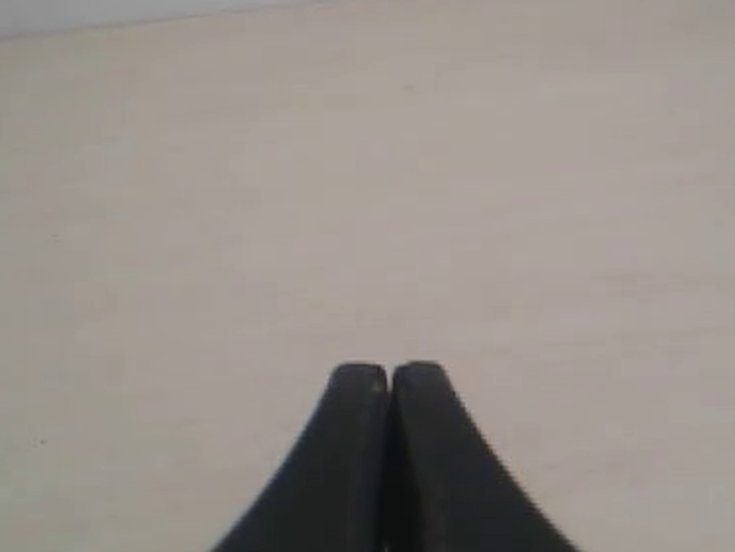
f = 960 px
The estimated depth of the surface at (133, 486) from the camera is 34.7 cm.
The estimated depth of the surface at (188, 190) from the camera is 48.6 cm.
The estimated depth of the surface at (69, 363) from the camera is 39.8 cm.
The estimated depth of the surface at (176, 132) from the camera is 53.1 cm.
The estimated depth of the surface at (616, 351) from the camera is 36.9 cm.
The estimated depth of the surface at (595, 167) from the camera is 46.5 cm.
